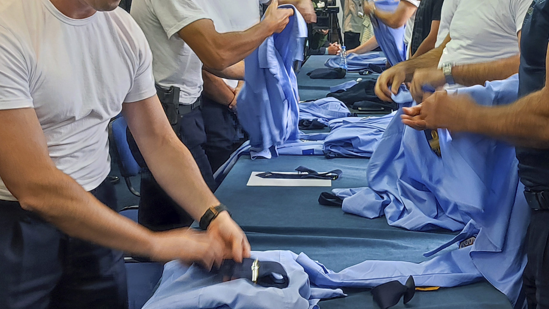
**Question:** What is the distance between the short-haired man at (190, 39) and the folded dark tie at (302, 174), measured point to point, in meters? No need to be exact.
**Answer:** About 0.72 m.

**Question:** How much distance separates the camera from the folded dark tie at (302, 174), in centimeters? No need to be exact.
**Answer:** About 352 cm.

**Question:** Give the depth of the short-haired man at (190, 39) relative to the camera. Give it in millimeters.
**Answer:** About 3182 mm.

